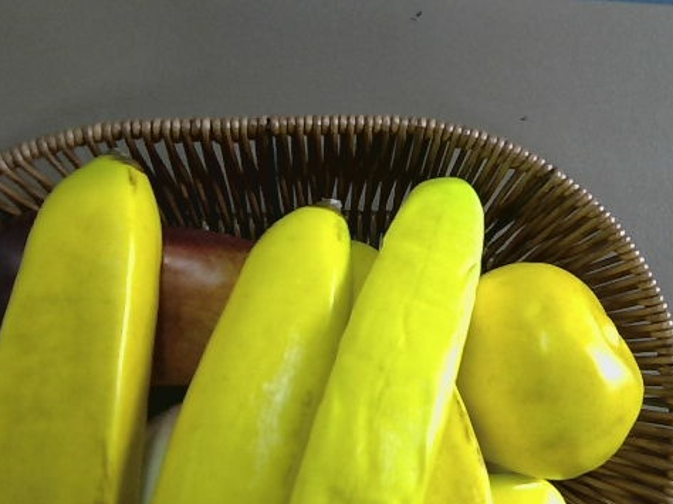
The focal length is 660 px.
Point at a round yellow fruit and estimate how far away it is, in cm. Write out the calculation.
Position in the image: (550, 384)
Edges: (506, 266), (584, 472)
Apparent size = √((584 − 506)² + (472 − 266)²) = 220 px
True size ≈ 7.4 cm
Distance = focal length × true size ÷ apparent size = 660 × 7.4 ÷ 220 = 22.2 cm
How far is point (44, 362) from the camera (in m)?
0.172
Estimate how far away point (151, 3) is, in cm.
27.6
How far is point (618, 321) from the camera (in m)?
0.260
